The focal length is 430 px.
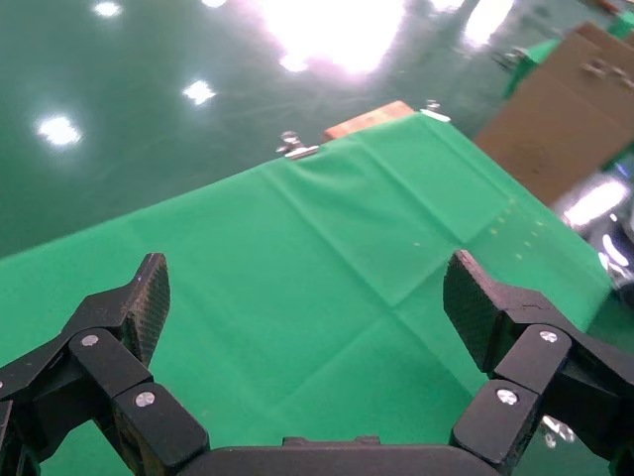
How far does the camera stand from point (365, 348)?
24.44 inches

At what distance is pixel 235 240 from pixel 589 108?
1505mm

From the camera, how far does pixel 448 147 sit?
41.57 inches

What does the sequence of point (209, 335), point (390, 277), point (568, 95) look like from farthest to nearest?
point (568, 95) > point (390, 277) > point (209, 335)

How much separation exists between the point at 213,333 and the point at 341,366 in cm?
18.1

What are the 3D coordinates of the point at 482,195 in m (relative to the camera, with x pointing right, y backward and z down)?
(0.367, -1.000, -0.094)

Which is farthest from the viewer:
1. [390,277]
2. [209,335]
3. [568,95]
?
[568,95]

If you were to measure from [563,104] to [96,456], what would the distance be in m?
1.780

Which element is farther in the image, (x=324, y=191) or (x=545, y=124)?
(x=545, y=124)

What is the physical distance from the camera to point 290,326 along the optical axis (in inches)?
22.85

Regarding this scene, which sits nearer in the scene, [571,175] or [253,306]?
[253,306]

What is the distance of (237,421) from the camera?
48.4cm

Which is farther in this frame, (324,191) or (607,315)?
(607,315)

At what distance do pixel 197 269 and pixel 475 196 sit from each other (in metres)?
0.673

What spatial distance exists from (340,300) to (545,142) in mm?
1424

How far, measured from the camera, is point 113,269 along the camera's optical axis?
1.662 feet

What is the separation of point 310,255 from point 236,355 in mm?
210

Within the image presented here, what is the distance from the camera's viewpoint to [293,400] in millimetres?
534

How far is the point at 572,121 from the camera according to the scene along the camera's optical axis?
64.30 inches

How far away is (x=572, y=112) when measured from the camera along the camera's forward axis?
5.313 ft

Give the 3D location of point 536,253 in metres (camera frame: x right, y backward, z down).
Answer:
(0.465, -0.962, 0.033)

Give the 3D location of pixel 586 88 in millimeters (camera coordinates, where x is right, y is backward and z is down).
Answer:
(917, -1559, -510)

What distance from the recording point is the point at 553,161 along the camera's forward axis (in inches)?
68.22
